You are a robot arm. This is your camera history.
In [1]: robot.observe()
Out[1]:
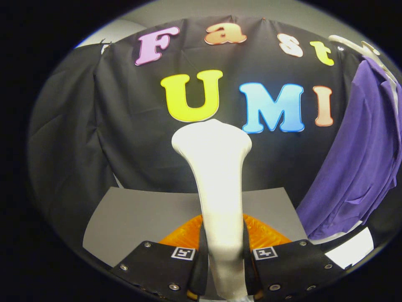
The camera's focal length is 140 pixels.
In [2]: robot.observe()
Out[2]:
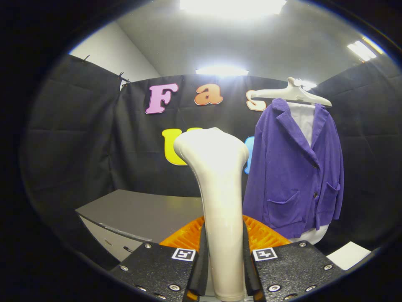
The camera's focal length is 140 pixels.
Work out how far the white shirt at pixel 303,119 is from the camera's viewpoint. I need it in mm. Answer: 383 mm.
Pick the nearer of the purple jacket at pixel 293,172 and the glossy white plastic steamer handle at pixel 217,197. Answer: The glossy white plastic steamer handle, by the look of it.
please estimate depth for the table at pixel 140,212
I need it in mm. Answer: 387 mm or so.
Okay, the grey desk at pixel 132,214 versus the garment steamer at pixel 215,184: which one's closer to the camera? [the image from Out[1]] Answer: Going with the garment steamer.
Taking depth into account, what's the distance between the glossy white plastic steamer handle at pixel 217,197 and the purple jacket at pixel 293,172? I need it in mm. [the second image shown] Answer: Just about 388 mm.
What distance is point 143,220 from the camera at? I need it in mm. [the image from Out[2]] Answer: 336 mm or so.
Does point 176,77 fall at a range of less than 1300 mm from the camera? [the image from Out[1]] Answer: yes
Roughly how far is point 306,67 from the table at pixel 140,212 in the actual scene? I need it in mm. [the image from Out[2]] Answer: approx 3655 mm
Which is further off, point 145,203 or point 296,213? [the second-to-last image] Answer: That would be point 145,203.
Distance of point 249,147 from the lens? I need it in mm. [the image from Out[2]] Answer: About 968 mm.
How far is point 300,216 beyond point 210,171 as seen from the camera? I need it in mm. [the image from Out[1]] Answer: by 135 mm
